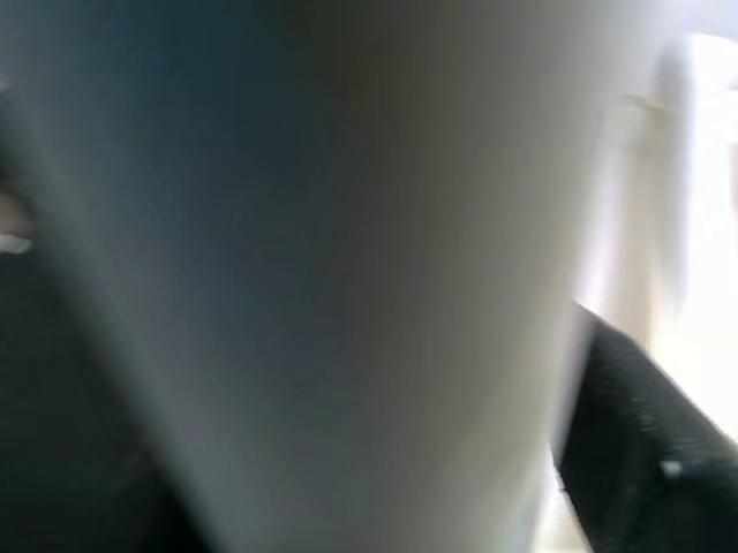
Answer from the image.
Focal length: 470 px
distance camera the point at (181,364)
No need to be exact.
9 cm.
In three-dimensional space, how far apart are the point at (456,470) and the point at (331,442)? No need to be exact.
2 cm.
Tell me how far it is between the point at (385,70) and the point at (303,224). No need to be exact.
3 cm.
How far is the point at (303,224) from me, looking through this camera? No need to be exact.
8 cm.
